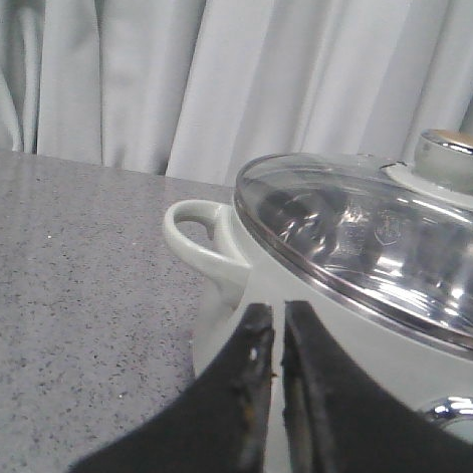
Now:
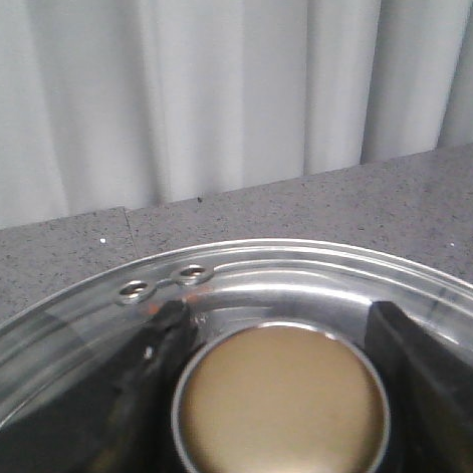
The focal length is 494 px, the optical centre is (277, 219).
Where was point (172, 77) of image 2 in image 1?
[319, 117]
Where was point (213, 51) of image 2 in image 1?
[351, 107]
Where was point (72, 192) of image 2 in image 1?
[230, 173]
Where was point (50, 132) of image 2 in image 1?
[236, 127]
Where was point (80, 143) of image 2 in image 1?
[249, 141]
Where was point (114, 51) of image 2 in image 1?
[291, 91]
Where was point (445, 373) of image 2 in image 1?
on the gripper
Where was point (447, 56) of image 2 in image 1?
out of view
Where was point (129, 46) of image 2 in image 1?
[299, 91]
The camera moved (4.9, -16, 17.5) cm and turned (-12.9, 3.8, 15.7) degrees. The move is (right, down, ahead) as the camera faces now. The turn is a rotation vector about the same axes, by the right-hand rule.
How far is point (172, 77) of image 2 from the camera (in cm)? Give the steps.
Same point in image 1: (319, 117)
Lens distortion: small
Corrected for the turn = (319, 117) rotated by (12.9, -3.8, -15.7) degrees = (241, -9)
Disparity in y = -9 - 77 = -86 px
Pixels from centre = -9 - 219 = -228 px
Depth = (focal length × move down - pixels from centre × move ahead) / disparity = (494 × (-16) - (-228) × 17.5) / (-86) = (-7904 - (-3990)) / (-86) = -3914 / (-86) = 45.5 cm
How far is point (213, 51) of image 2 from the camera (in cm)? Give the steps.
Same point in image 1: (351, 107)
Lens distortion: small
Corrected for the turn = (351, 107) rotated by (12.9, -3.8, -15.7) degrees = (271, -29)
Disparity in y = -29 - 51 = -80 px
Pixels from centre = -29 - 219 = -248 px
Depth = (focal length × move down - pixels from centre × move ahead) / disparity = (494 × (-16) - (-248) × 17.5) / (-80) = (-7904 - (-4340)) / (-80) = -3564 / (-80) = 44.5 cm
